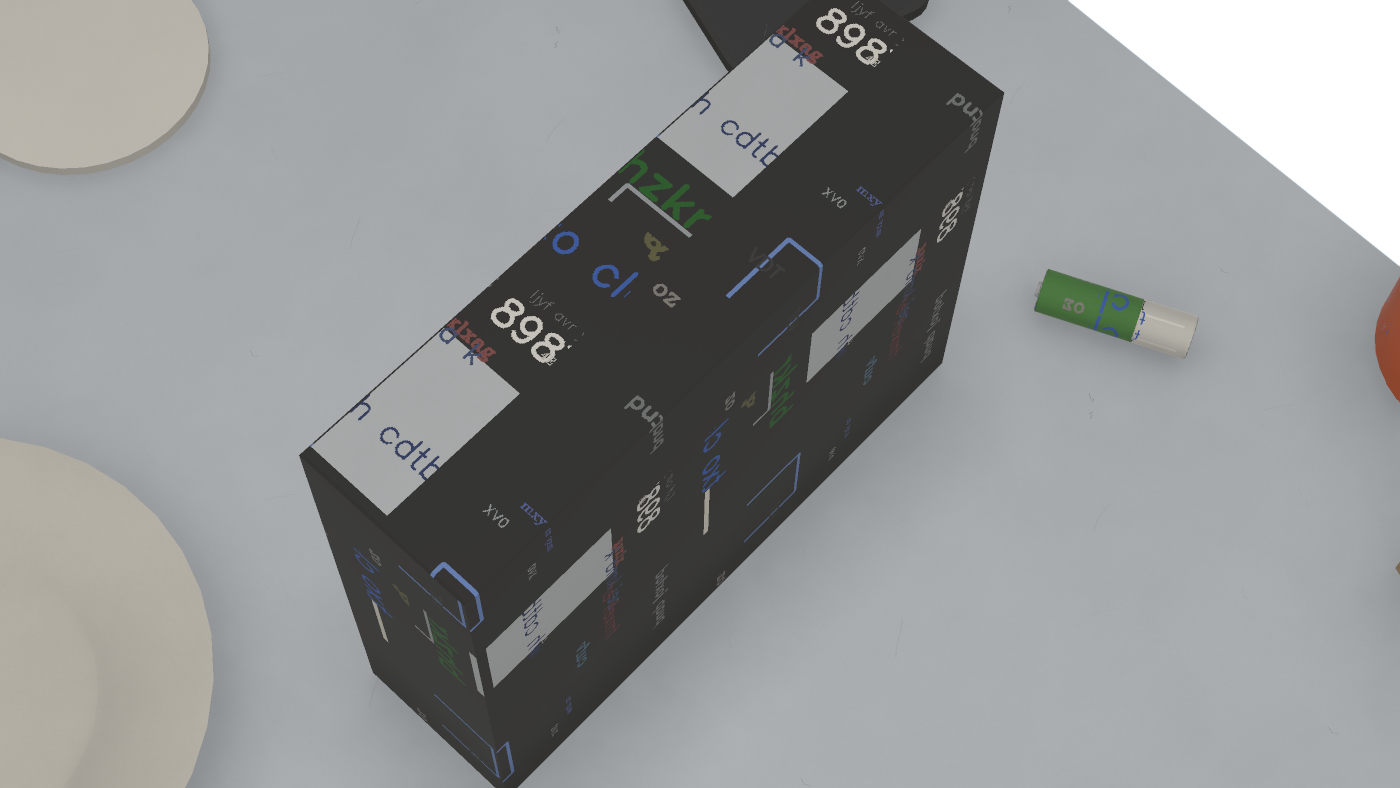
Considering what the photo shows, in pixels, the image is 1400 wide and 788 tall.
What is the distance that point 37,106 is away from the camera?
0.767 metres

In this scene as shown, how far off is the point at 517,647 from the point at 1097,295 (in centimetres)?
24.5

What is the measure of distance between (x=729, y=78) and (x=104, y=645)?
0.256 metres

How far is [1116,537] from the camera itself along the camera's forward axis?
70.7cm

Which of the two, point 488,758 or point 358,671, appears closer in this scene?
point 488,758

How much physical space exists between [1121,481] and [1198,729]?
0.082 meters

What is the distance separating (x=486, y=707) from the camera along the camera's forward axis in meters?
0.595

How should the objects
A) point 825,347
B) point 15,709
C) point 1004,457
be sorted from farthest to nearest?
point 1004,457 → point 15,709 → point 825,347

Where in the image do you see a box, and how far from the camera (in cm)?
(657, 382), 55.6 cm

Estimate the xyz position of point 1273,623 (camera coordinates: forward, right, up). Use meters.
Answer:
(0.695, 0.173, -0.069)

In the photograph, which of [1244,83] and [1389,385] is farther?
[1244,83]

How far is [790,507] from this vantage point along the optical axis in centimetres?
70.2

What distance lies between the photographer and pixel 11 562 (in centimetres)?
69.3

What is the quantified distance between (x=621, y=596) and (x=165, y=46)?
0.924 feet

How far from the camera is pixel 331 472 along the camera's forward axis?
1.786 ft

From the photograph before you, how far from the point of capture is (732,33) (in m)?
0.779

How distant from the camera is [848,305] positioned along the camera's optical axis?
2.006 ft

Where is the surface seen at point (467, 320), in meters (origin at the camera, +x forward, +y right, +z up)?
(0.563, -0.057, 0.018)
